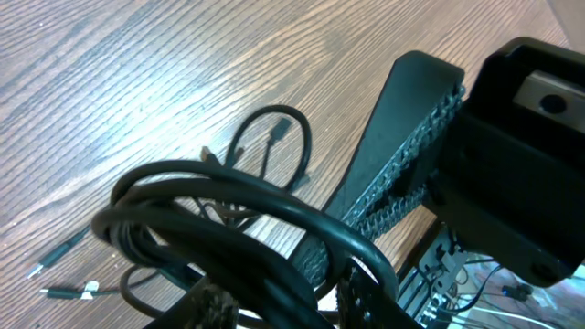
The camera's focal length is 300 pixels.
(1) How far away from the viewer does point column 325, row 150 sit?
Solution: 40.3 centimetres
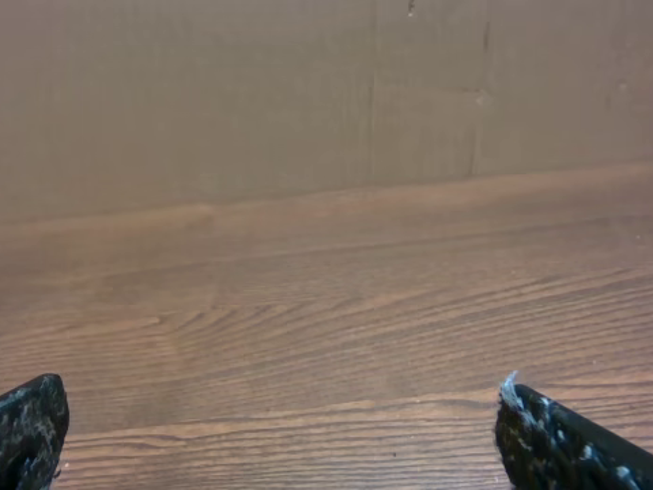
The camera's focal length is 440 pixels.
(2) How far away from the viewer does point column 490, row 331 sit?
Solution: 36.7 centimetres
